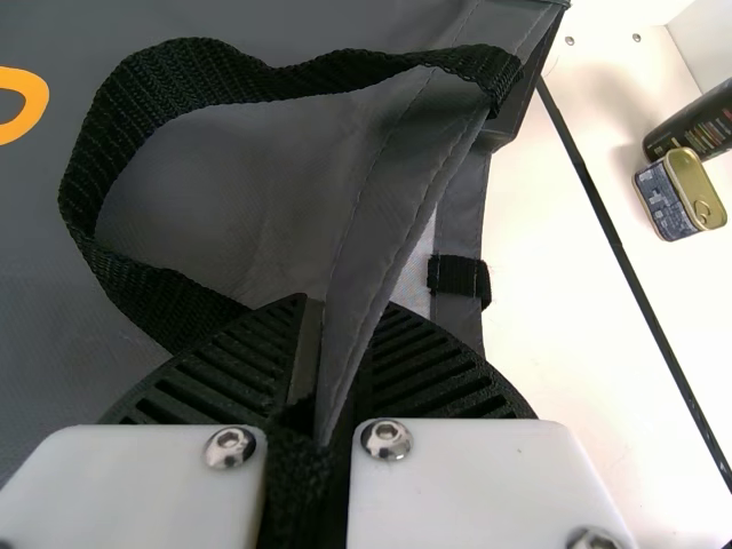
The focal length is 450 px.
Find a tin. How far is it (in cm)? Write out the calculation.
Position in the image: (677, 193)
Edge pixels: (660, 159), (697, 233)
Size in the image = sqrt((697 - 660)^2 + (233 - 159)^2) = 83 px
Physical size: about 8.9 cm
Depth = focal length * physical size / size in the image = 450 * 8.9 / 83 = 48.3 cm
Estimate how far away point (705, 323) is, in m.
0.493
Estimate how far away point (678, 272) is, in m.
0.502
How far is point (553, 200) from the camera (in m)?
0.461
